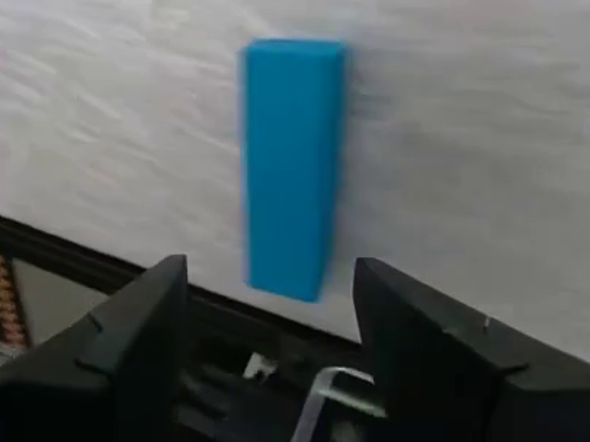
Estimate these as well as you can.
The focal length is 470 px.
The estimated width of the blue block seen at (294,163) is 1 in.
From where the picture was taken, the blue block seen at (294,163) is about 5 in away.
